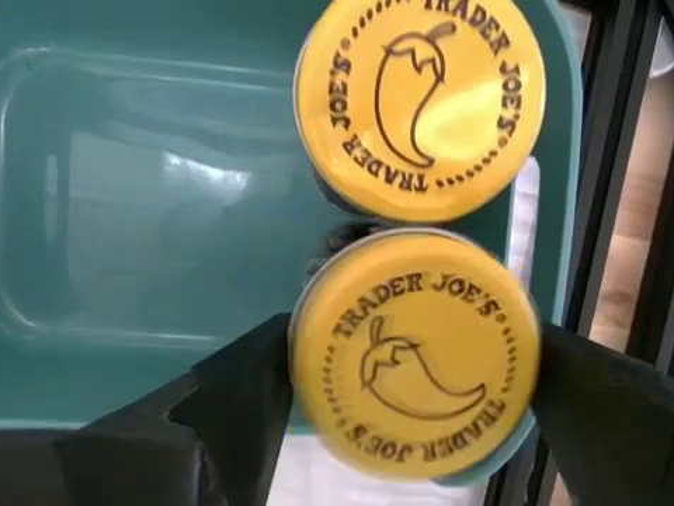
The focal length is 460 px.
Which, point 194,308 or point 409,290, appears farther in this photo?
point 194,308

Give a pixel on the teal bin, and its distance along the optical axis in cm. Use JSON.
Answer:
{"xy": [94, 211], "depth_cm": 18.5}

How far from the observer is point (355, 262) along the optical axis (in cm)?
8.4

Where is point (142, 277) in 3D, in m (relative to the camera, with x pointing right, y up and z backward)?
(-0.078, -0.010, -0.188)

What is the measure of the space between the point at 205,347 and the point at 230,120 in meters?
0.094

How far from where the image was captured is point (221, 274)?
19.0cm

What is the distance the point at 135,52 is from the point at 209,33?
0.032 m

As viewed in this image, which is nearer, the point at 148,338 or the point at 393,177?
the point at 393,177

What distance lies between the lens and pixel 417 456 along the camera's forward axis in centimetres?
8.7

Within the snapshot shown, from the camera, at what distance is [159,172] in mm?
186

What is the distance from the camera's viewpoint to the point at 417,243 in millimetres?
83

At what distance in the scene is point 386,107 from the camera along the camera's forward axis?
0.282ft

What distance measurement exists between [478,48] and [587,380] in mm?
64

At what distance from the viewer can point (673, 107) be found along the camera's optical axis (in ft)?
0.658

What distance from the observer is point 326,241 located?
0.185m

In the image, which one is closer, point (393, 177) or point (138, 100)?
point (393, 177)

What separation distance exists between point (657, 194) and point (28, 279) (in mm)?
277

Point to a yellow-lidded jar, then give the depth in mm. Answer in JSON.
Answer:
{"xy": [414, 352], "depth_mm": 85}

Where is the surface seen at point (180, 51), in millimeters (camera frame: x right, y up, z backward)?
(-61, 78, -180)
